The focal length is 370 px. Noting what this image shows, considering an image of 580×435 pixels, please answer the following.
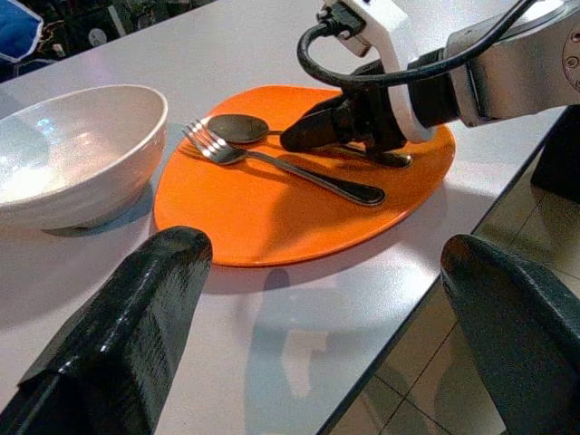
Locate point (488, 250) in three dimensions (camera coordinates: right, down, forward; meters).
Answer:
(0.044, 0.007, 0.083)

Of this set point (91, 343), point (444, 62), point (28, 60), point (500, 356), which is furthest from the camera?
point (28, 60)

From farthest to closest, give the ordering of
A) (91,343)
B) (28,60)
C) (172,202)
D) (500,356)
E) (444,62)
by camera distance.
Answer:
(28,60)
(172,202)
(444,62)
(500,356)
(91,343)

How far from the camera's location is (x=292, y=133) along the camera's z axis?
0.291 meters

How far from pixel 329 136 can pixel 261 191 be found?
6.5cm

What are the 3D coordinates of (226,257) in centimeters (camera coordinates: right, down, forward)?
(-4.3, 2.4, 23.0)

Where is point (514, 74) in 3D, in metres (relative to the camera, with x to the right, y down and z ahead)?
(0.113, -0.074, 0.188)

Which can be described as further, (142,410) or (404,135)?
(404,135)

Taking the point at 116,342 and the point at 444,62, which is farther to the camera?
the point at 444,62

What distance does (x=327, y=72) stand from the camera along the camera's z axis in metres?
0.163

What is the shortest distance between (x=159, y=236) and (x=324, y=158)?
22.3 cm

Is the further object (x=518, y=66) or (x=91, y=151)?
(x=91, y=151)

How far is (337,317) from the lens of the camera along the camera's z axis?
0.200 metres

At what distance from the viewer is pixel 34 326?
22.4 cm

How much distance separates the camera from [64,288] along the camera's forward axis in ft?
0.792

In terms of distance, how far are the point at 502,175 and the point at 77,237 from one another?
12.31 inches

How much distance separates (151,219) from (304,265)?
0.417 ft

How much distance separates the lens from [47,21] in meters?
0.851

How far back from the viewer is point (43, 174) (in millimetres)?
301

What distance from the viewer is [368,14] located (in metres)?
0.203

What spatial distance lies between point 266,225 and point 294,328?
0.252 feet

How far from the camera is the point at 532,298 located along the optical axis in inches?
2.64

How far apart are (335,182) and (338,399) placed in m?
0.145
